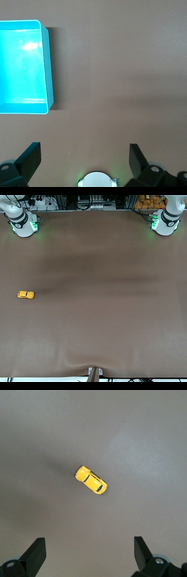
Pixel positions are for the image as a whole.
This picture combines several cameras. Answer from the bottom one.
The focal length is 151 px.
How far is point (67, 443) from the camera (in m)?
0.465
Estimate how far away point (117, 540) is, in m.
0.515
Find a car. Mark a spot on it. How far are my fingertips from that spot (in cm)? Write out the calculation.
Where the fingertips would meet: at (90, 539), depth ≈ 16.4 cm
Car: at (91, 480), depth ≈ 44.3 cm
Ahead = object depth - fingertip depth = 44.3 - 16.4 = 27.9 cm
Right of the fingertips ≈ -1.4 cm
Down from the fingertips ≈ -7.0 cm
Total distance = √(ahead² + right² + down²) = √(27.9² + (-1.4)² + (-7.0)²) = 28.8 cm
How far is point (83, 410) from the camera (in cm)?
44.5
